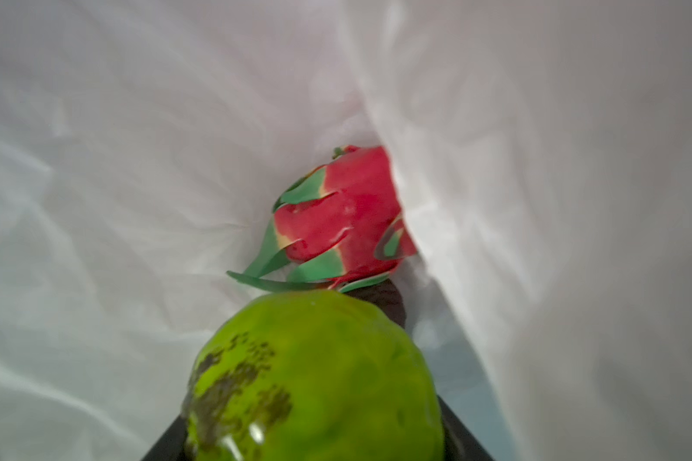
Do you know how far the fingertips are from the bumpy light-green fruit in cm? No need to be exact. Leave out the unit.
4
